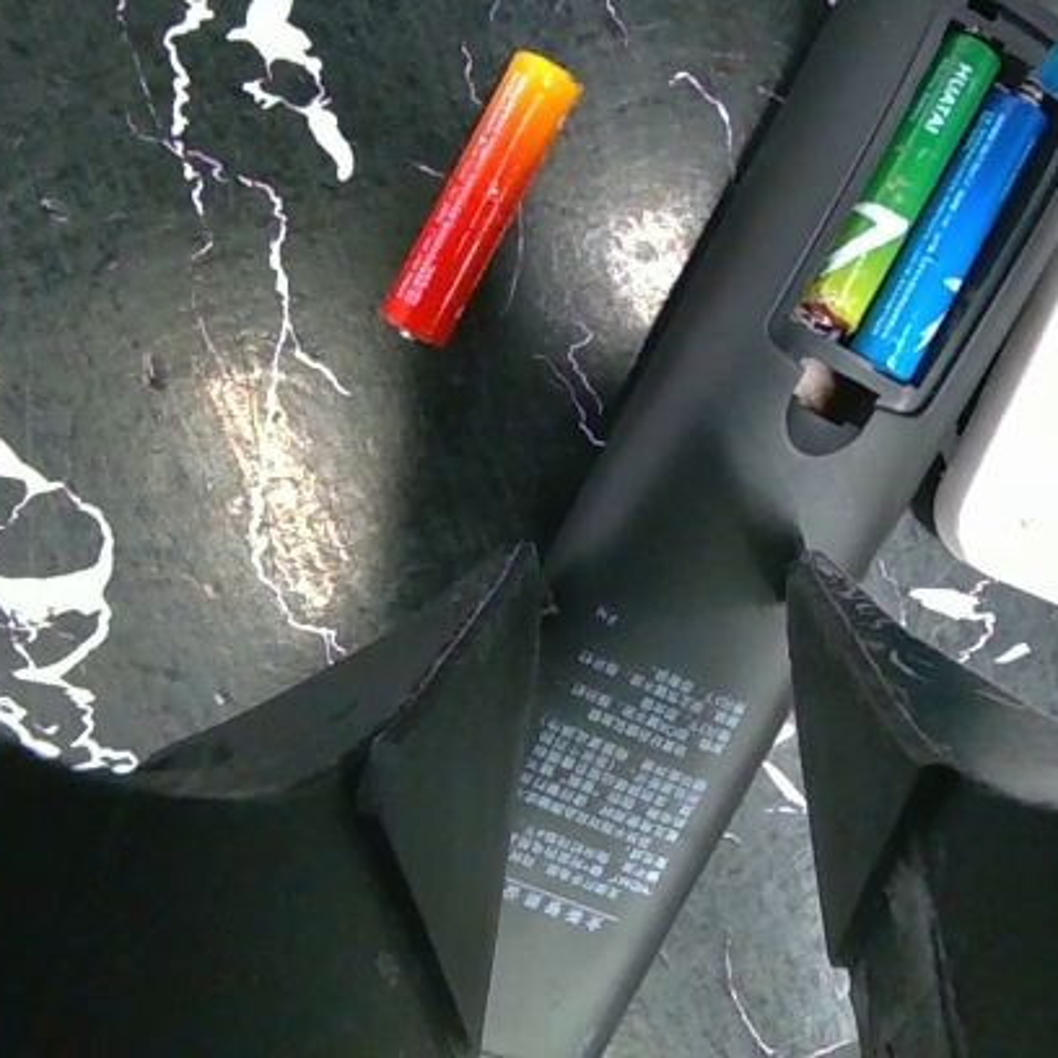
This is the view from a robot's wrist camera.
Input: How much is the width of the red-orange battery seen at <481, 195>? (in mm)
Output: 11 millimeters
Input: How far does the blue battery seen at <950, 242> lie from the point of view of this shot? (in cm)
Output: 14.4 centimeters
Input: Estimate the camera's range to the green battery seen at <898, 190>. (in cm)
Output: 14.1 centimeters
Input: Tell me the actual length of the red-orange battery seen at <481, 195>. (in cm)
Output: 4.3 centimeters
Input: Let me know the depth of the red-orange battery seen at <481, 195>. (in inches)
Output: 5.6 inches
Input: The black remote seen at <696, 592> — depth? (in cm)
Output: 15.0 centimeters
